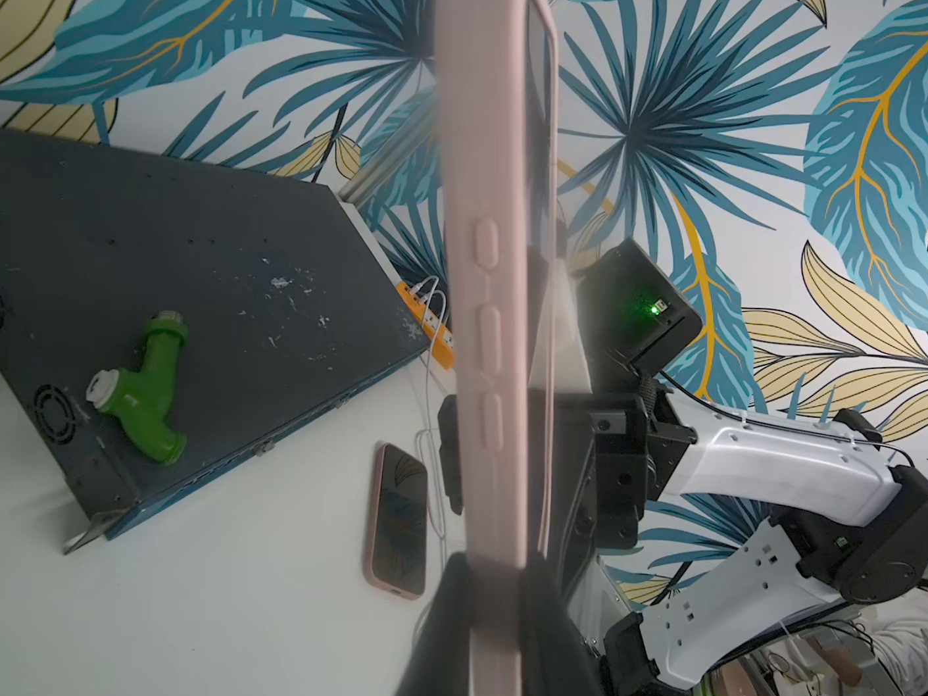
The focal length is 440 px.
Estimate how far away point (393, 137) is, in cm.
80.9
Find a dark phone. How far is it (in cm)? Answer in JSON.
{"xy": [400, 486], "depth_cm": 50.5}
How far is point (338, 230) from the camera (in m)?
0.640
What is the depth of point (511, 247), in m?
0.065
